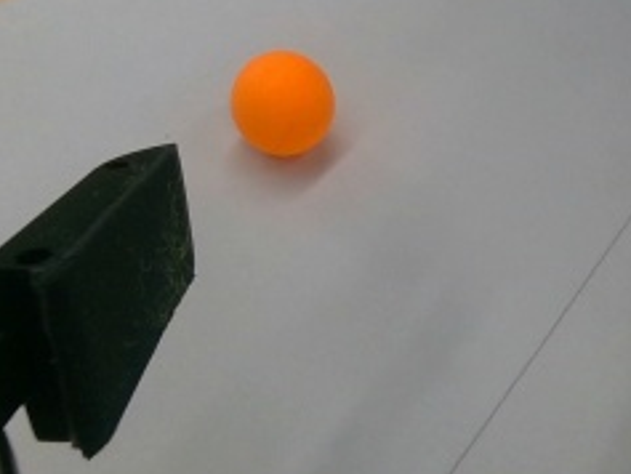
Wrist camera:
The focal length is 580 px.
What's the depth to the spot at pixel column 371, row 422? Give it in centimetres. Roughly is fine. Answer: 18
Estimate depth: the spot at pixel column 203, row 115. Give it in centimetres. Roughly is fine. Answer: 25
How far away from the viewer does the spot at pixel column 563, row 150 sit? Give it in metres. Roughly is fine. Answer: 0.24
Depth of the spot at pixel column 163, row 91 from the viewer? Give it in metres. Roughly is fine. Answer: 0.26
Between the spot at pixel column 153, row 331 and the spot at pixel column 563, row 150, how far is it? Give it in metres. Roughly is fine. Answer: 0.20
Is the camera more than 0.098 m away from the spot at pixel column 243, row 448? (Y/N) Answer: Y.
